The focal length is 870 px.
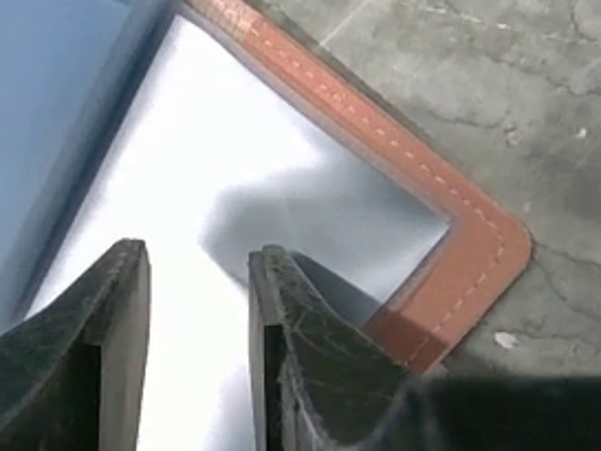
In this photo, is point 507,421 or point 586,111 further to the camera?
point 586,111

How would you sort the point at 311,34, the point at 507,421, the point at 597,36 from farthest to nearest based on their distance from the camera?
1. the point at 311,34
2. the point at 597,36
3. the point at 507,421

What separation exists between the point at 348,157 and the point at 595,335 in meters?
0.05

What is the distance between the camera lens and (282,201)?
151mm

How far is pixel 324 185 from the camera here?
0.15 metres

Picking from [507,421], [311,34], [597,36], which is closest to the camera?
[507,421]

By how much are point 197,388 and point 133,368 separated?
0.03 metres

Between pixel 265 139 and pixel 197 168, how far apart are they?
1.5 cm

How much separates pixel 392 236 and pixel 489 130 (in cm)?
2.4

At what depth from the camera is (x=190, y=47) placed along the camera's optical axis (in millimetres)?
149

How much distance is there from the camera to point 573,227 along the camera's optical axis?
0.13 meters

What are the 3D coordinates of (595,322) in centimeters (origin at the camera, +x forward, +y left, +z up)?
(13.3, -4.3, -1.4)

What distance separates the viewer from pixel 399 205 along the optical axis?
14.2 centimetres

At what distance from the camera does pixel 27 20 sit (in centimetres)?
13.8

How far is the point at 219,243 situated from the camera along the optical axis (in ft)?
0.52

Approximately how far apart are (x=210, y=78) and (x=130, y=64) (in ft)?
0.05

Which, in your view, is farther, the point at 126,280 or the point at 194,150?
the point at 194,150

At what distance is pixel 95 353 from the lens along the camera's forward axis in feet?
0.34

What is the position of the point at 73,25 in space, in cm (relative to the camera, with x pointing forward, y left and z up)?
(14.0, 3.8, 3.3)

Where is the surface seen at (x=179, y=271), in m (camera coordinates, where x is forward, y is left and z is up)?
(0.164, 0.023, -0.009)

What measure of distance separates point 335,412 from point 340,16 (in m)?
0.08

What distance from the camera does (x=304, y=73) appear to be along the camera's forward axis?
0.469 feet

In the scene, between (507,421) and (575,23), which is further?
(575,23)
